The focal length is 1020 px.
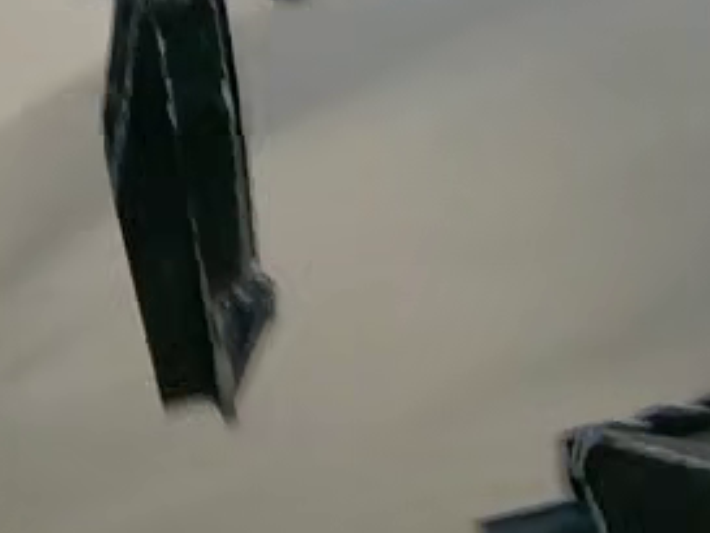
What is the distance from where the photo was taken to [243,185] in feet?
0.374

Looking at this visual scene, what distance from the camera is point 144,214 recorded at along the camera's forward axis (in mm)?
115

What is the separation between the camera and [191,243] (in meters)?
0.114

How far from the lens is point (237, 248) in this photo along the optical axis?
0.381 ft

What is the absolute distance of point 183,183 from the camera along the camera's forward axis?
111 mm

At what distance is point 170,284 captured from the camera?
0.381ft

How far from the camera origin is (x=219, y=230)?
4.50 inches

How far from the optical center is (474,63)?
334 mm
